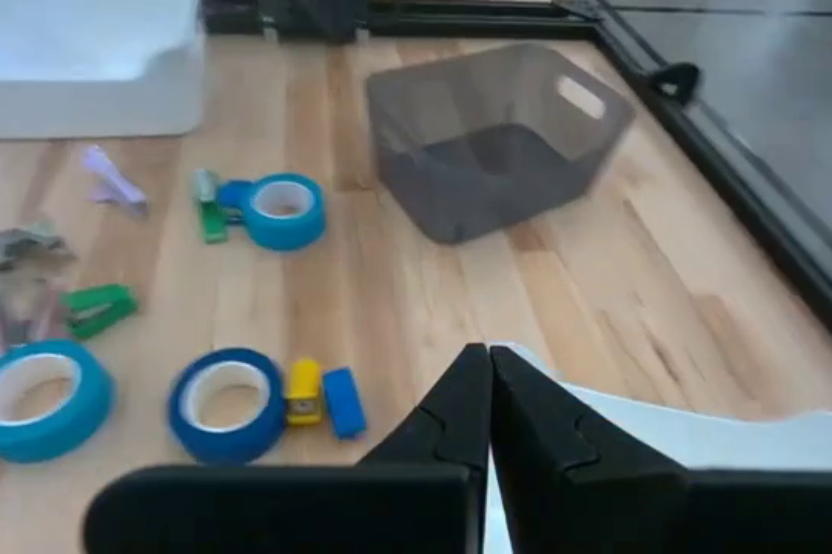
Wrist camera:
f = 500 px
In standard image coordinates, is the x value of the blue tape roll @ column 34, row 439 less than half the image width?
yes
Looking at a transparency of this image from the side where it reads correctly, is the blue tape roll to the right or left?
left
